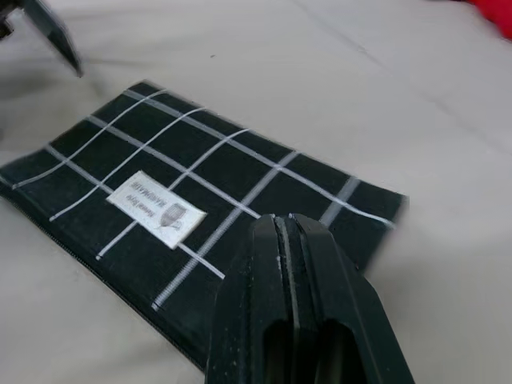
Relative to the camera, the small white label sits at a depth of 0.172 metres.
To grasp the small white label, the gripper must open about 0.025 metres.
